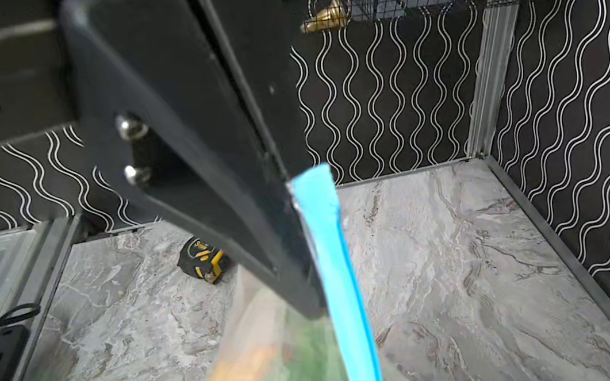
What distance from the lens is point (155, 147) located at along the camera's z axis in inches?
4.50

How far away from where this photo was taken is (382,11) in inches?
19.88

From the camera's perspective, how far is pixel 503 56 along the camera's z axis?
62.5cm

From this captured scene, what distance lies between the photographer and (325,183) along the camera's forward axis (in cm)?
9.1

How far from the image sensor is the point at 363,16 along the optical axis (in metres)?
0.510

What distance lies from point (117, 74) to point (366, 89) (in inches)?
24.05

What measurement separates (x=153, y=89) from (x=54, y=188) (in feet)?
2.311

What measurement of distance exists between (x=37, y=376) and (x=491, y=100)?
765mm

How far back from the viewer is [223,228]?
0.383ft

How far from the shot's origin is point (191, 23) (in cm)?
9.3

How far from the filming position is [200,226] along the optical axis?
11.9cm

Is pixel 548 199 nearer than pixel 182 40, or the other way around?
pixel 182 40

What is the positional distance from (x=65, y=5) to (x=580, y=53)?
58.5 cm

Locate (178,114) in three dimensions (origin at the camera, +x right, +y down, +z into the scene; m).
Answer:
(-0.025, -0.014, 0.088)

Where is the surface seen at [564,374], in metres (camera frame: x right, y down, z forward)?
(0.295, 0.198, 0.379)

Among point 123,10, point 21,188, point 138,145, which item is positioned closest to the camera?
point 123,10

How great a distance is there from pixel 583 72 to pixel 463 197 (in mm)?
246

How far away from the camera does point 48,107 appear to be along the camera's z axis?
117 mm

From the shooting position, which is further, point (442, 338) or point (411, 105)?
point (411, 105)

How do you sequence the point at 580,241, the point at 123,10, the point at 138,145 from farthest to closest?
the point at 580,241
the point at 138,145
the point at 123,10

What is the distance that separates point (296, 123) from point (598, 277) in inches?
22.82

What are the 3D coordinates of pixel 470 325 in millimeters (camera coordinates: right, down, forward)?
(208, 160, 447)

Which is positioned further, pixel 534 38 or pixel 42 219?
pixel 42 219
